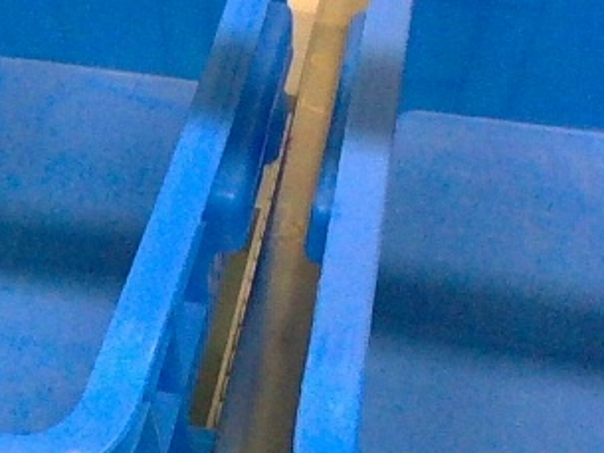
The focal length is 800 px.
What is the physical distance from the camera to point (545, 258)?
431mm

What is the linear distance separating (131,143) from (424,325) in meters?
0.197

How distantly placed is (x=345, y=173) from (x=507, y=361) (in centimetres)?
18.6

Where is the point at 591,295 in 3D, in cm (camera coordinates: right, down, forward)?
(14.5, 3.6, 41.8)

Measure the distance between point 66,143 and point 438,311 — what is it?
0.763ft

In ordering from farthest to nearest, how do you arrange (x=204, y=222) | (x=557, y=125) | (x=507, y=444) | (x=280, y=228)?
(x=557, y=125), (x=280, y=228), (x=507, y=444), (x=204, y=222)

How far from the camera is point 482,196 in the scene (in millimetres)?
452

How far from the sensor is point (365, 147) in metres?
0.256

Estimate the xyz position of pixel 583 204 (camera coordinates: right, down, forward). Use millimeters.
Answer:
(151, -10, 453)

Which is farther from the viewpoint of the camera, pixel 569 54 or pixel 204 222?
pixel 569 54

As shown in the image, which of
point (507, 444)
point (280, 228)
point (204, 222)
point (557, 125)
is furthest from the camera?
point (557, 125)

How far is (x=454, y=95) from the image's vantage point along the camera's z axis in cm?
47.4

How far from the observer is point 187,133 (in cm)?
25.7

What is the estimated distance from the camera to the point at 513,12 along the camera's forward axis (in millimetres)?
426

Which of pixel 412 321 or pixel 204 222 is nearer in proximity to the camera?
pixel 204 222

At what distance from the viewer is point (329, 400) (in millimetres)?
199

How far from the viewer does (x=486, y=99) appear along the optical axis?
1.551 feet

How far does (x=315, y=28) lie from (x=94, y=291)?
217 mm

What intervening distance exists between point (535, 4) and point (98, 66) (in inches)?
9.91

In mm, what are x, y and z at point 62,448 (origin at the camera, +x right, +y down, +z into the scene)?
(-58, 54, 186)

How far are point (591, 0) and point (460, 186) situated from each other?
0.357ft

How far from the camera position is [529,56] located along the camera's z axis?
447 millimetres

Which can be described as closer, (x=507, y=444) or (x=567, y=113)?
(x=507, y=444)
